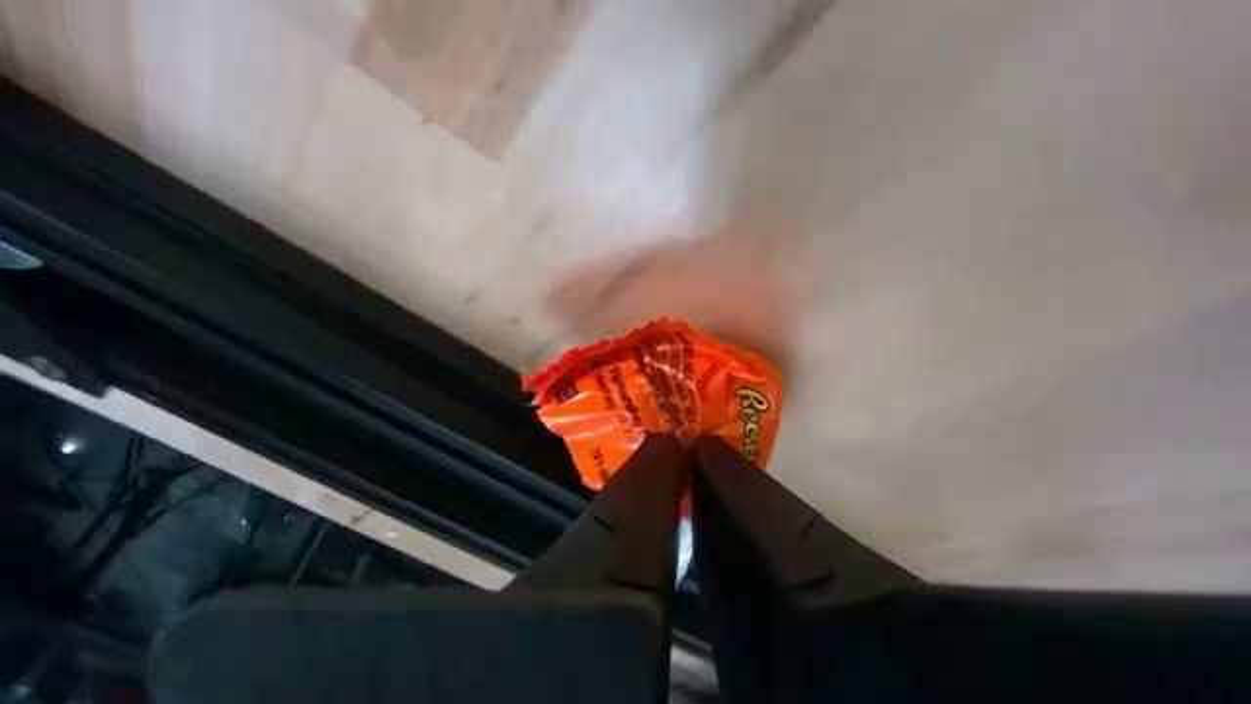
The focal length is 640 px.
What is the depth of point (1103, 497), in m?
0.119
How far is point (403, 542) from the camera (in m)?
0.268
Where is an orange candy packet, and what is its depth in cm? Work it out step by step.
Pixel: (657, 380)
Edges: (540, 415), (781, 383)
Size in pixels = sqrt((781 - 540)^2 + (415 - 383)^2) = 243 px
Physical size ≈ 4.1 cm
Distance = focal length * physical size / size in pixels = 640 * 4.1 / 243 = 10.8 cm
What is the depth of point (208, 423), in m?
0.168
